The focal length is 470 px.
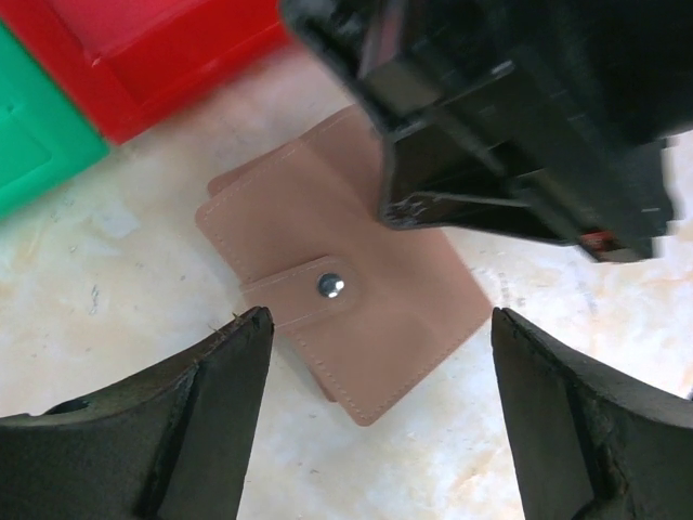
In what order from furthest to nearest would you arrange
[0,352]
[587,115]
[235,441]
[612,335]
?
[612,335] > [0,352] > [235,441] > [587,115]

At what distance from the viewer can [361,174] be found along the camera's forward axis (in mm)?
186

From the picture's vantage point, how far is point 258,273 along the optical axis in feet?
0.574

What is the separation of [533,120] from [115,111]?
0.142 metres

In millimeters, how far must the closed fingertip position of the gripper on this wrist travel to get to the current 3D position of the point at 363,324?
28

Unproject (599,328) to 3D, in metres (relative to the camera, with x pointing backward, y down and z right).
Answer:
(-0.207, 0.032, 0.117)

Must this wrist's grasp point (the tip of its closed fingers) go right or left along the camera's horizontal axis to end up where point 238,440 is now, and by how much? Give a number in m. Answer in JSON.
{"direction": "left", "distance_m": 0.037}

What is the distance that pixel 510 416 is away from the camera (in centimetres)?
12.5

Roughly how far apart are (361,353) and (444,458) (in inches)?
2.56

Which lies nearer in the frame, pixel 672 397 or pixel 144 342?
pixel 672 397

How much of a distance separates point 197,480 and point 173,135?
5.86 inches

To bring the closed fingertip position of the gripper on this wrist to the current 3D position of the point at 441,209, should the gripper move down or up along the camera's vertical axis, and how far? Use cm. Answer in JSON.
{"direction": "up", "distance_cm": 3.6}

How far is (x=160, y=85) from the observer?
0.538 ft

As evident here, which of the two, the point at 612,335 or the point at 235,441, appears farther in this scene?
the point at 612,335

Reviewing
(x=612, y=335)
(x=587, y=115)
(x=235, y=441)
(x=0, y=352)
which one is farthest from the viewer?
(x=612, y=335)

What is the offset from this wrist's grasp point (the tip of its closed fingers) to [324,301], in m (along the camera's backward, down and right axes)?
(-0.024, -0.004, -0.019)

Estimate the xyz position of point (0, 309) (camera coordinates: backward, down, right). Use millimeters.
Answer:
(-186, 19, -131)

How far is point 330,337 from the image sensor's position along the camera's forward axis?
0.171m

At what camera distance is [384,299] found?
180 millimetres

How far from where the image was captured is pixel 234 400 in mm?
114

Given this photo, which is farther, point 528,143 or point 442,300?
point 442,300

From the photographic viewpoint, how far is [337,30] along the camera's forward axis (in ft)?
0.243

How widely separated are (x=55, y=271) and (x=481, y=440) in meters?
0.186

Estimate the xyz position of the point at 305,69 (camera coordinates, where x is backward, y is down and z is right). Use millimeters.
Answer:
(-207, -84, -17)

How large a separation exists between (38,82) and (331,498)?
0.178 metres

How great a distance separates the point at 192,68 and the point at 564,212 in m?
0.134

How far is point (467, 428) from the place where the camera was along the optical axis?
19.7 cm
